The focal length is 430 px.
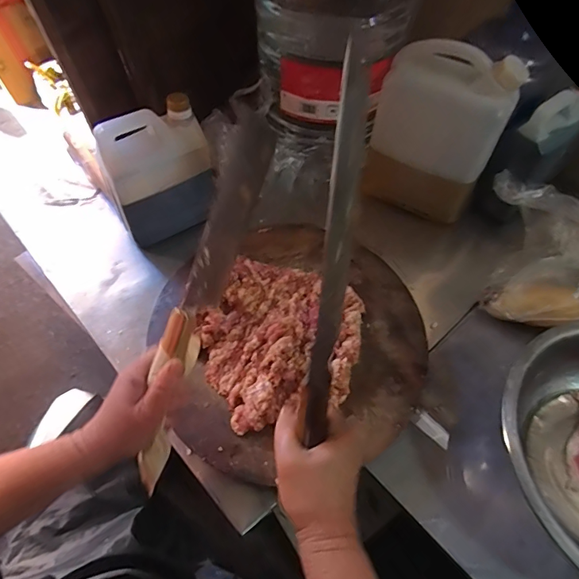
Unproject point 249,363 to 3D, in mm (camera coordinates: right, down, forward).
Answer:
(-52, 96, 551)

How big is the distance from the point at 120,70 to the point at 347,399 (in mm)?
646

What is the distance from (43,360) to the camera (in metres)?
1.204

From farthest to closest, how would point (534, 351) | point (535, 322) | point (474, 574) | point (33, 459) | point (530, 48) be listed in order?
1. point (530, 48)
2. point (535, 322)
3. point (534, 351)
4. point (474, 574)
5. point (33, 459)

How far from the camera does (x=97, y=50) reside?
67.6 centimetres

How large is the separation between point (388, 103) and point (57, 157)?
1.297 m

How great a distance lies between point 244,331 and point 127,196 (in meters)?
0.289

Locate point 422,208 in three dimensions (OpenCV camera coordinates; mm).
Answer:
(244, -148, 780)

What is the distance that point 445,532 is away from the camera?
1.711ft

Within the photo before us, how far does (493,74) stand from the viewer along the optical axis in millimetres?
616

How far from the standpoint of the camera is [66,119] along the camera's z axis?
1223 millimetres

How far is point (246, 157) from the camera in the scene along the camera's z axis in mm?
353

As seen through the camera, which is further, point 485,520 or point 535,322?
point 535,322

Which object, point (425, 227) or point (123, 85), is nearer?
point (123, 85)

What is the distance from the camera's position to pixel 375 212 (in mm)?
782

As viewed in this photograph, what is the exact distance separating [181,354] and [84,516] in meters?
0.269

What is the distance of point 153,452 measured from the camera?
1.284 feet

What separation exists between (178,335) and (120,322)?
33.5 cm

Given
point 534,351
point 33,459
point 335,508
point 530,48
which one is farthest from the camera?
point 530,48

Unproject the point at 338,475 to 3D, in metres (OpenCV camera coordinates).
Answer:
(0.036, 0.136, 0.311)

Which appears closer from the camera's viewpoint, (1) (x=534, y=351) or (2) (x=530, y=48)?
(1) (x=534, y=351)

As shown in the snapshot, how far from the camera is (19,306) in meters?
1.258

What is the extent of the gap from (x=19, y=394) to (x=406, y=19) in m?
1.266
